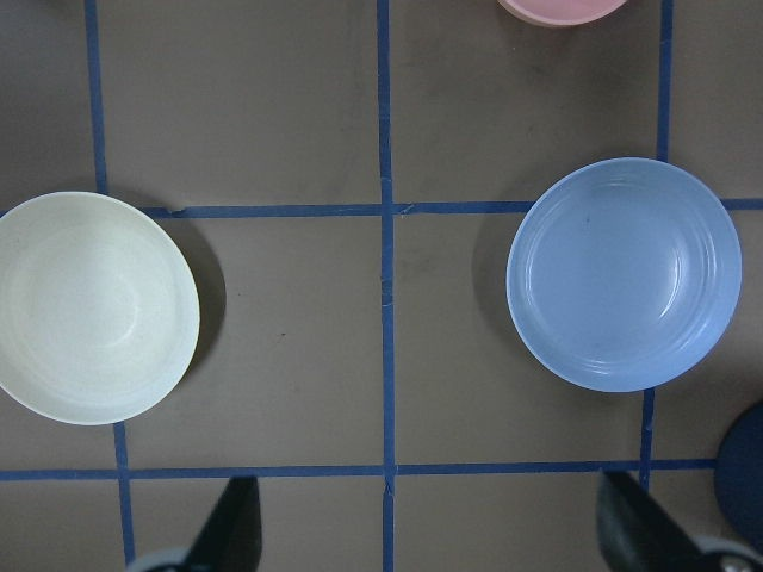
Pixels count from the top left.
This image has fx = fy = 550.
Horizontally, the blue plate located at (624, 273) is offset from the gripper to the right.
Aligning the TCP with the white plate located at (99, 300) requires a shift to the left.
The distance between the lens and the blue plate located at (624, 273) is nineteen inches.
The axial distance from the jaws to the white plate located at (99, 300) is thirteen inches.
